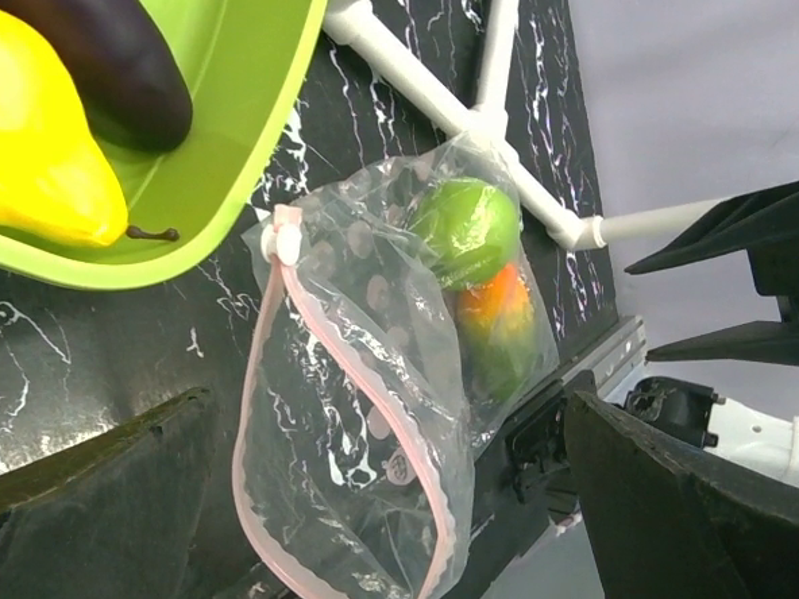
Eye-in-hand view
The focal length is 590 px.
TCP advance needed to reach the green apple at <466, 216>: 22.6 centimeters
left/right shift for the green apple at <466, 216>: 4.8 centimeters to the right
